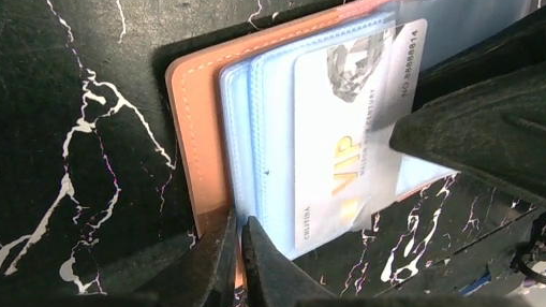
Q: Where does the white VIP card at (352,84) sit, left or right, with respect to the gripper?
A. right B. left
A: A
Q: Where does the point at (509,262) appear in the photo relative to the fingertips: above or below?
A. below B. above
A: A
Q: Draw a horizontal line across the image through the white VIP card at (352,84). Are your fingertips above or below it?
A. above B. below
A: B
